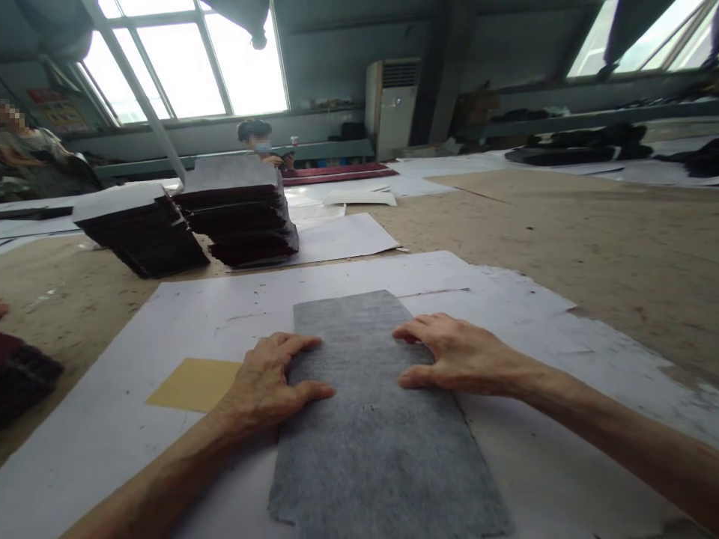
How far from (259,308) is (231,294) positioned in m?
0.078

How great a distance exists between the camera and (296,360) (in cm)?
27.0

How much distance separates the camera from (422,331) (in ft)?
0.825

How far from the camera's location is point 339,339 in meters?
0.303

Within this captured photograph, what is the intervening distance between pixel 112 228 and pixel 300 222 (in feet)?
1.456

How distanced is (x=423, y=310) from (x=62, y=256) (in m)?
0.888

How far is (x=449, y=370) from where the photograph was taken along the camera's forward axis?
0.707 feet

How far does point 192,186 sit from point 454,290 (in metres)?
0.504

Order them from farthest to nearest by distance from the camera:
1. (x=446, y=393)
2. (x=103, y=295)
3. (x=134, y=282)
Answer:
(x=134, y=282)
(x=103, y=295)
(x=446, y=393)

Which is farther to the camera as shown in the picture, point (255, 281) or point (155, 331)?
point (255, 281)

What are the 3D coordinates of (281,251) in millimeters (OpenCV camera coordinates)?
(-160, -51, 472)

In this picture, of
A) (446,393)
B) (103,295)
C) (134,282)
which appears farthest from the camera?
(134,282)

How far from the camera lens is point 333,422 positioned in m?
0.215

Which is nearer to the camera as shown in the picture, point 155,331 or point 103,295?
point 155,331

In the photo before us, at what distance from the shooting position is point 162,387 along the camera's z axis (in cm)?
23.6

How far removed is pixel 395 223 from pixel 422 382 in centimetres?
53.0

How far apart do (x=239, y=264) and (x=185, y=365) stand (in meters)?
0.284

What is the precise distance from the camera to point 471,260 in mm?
495

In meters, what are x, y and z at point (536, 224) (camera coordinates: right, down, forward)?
(0.394, -0.138, 0.645)

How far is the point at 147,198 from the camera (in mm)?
357

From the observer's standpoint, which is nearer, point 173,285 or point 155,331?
point 155,331

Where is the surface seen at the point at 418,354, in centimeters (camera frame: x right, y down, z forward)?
(6.2, 12.5, 28.2)

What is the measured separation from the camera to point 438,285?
42.1 centimetres
